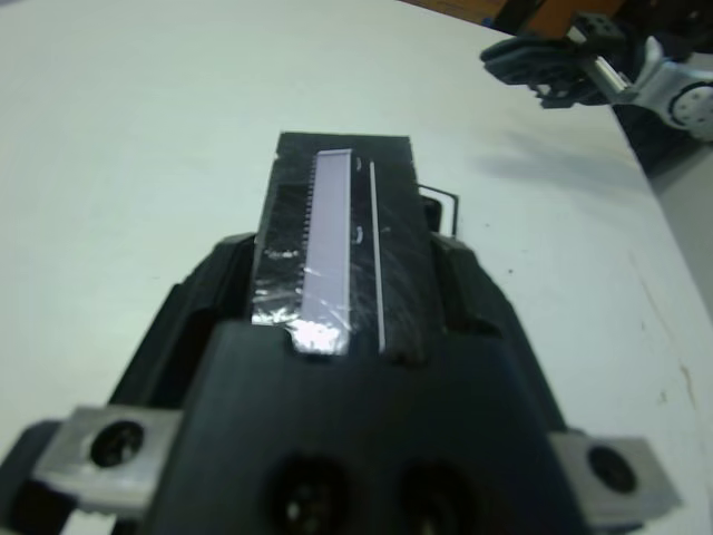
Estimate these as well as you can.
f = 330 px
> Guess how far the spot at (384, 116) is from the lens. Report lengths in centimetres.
36 cm
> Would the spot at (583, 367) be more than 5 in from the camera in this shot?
yes
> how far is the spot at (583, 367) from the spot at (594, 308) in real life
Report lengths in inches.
2 in
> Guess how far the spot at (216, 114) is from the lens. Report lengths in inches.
13 in
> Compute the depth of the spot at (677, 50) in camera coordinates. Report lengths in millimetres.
255 mm
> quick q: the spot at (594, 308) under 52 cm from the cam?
yes
